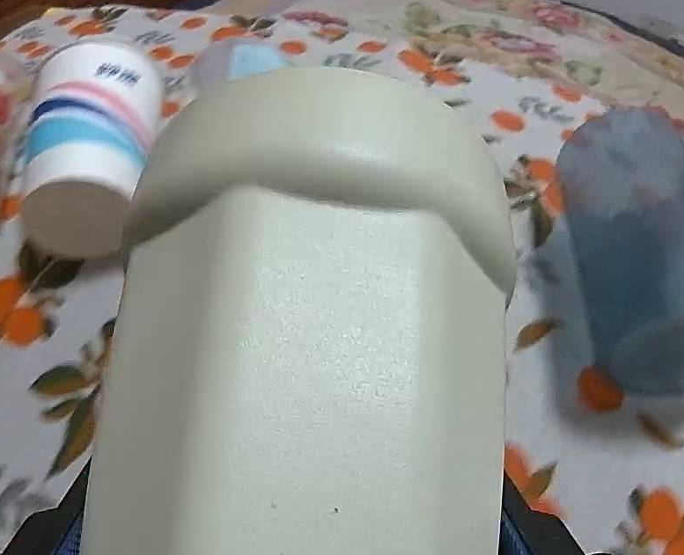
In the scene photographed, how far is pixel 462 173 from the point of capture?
9.4 cm

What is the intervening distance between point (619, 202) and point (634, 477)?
97mm

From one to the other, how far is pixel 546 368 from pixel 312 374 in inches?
5.65

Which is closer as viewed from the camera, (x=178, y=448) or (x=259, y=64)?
(x=178, y=448)

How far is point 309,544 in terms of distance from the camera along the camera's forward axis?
0.06 metres

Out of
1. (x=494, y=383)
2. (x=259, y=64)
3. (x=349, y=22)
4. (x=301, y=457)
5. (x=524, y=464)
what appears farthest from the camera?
(x=349, y=22)

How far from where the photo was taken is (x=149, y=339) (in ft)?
0.27

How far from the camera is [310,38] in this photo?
34.9cm

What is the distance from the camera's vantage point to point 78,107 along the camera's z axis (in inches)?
7.55

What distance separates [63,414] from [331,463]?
142 millimetres

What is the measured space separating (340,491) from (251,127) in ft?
0.20

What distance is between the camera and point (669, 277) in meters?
0.15

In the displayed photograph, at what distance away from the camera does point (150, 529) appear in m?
0.06

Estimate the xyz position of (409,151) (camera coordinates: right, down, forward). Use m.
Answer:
(0.012, -0.021, 0.090)

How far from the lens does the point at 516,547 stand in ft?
0.27

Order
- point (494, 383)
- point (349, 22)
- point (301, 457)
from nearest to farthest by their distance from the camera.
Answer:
point (301, 457)
point (494, 383)
point (349, 22)

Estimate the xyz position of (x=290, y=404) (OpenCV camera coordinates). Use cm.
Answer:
(-0.7, 1.7, 7.0)

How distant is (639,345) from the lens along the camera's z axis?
6.12 inches

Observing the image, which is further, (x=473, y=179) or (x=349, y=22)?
(x=349, y=22)

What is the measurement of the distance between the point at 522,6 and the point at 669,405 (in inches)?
45.83

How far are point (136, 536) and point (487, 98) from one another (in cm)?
30.4

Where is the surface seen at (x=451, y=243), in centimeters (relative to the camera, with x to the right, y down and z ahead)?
(1.8, -0.6, 8.9)

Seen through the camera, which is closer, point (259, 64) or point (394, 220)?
point (394, 220)
